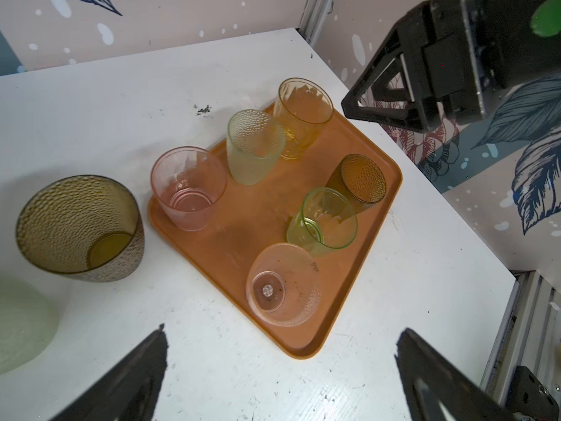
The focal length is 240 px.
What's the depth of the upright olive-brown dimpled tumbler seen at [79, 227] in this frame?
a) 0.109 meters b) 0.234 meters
b
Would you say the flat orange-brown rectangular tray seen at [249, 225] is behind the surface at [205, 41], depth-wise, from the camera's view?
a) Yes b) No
b
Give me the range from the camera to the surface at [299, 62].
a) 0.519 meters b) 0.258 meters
a
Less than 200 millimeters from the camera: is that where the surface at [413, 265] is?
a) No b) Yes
a
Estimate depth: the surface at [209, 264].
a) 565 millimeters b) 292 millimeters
b
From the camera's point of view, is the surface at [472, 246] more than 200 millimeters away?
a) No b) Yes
b
